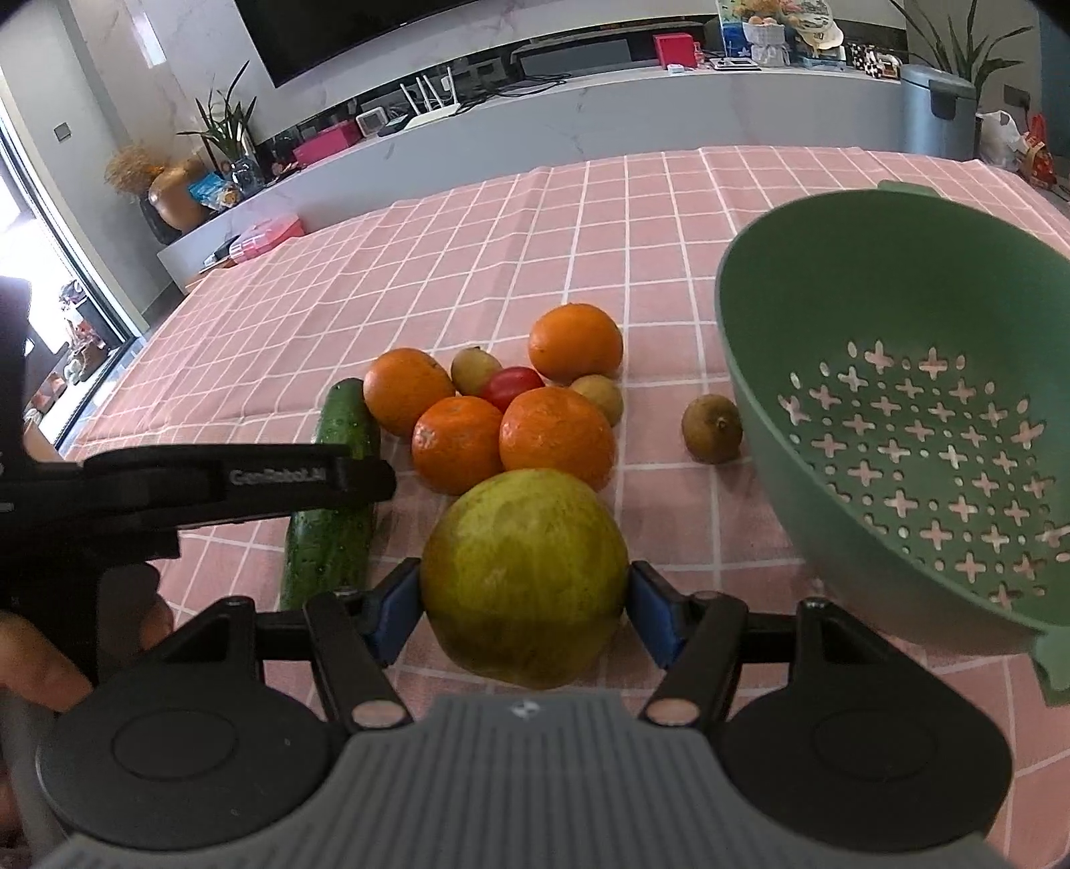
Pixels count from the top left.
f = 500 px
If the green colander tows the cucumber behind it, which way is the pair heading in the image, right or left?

right

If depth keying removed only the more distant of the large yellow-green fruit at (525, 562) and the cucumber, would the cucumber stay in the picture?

no

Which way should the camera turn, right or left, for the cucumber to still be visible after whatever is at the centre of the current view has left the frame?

left

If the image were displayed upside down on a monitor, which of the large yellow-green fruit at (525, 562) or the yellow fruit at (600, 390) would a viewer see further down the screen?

the yellow fruit

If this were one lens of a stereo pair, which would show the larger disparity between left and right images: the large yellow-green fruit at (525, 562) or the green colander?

the large yellow-green fruit

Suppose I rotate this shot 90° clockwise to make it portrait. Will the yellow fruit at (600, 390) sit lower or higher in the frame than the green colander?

higher

